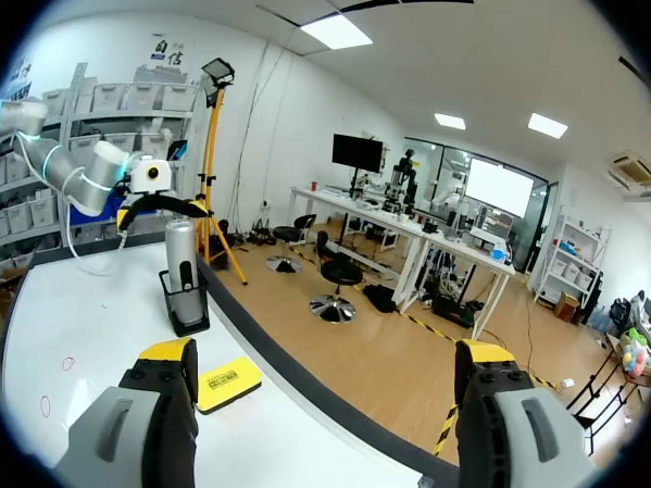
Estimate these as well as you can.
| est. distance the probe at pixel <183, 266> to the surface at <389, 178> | 5.21 metres |
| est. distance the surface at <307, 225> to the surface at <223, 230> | 0.82 metres |
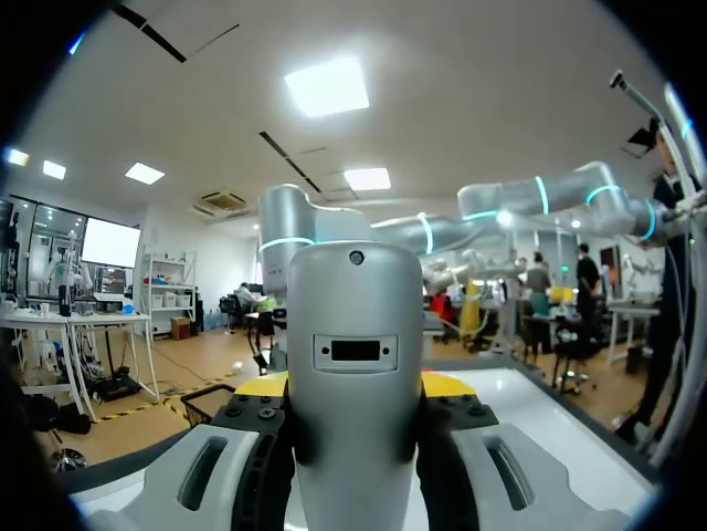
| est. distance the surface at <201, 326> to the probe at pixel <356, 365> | 5.31 metres |
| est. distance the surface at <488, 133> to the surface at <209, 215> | 5.18 metres |
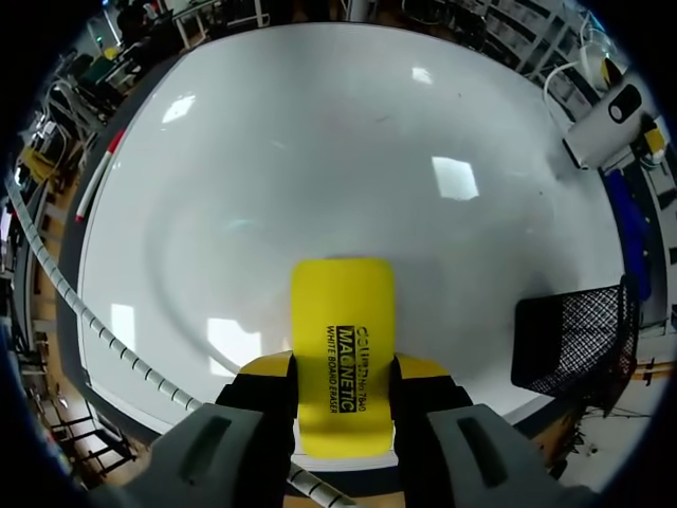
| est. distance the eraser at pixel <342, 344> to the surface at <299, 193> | 0.10 metres |
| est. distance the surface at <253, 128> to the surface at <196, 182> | 0.07 metres |
